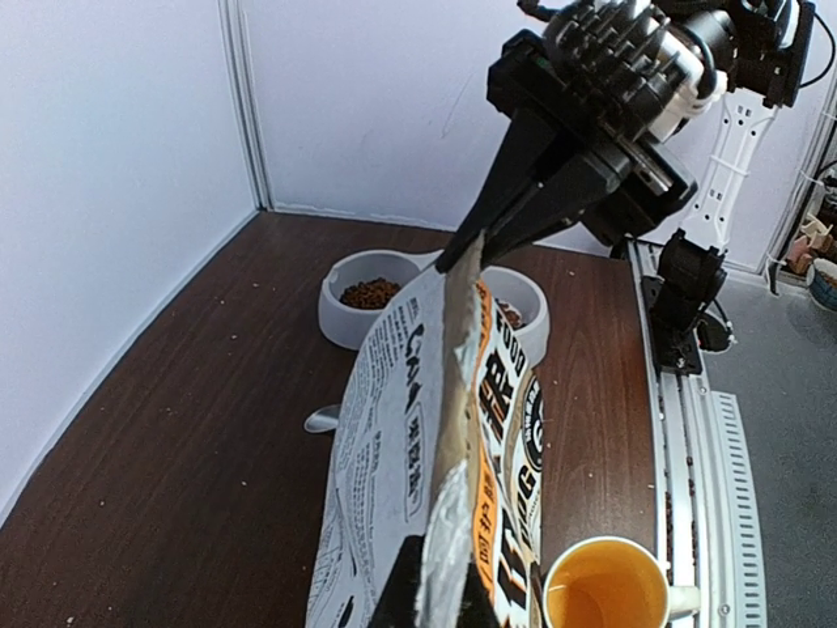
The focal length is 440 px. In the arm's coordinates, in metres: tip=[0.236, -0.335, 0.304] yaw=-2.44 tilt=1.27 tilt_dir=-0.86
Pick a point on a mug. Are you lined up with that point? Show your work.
Mug: pixel (606, 582)
Spot straight below the gripper: (434, 555)
Offset right in the image: about 0.133 m
Offset up in the image: about 0.051 m, after correcting for the viewing angle (in raw pixels, the point is below the landing spot)
Image right, in the arm's axes = (cos(yaw), sin(yaw)) = (cos(-2.44), sin(-2.44)) = (-0.764, -0.645)
Image up, in the arm's axes = (-sin(yaw), cos(yaw)) = (0.645, -0.764)
Move = offset right * image right + offset up * image up = 0.133 * (-0.764, -0.645) + 0.051 * (0.645, -0.764) = (-0.069, -0.125) m
New position = tip + move = (0.236, -0.335) + (-0.069, -0.125) = (0.167, -0.460) m
Length of the move = sqrt((-0.069)^2 + (-0.125)^2) = 0.143 m
Lined up (within 0.02 m)? 0.143 >= 0.02, so no
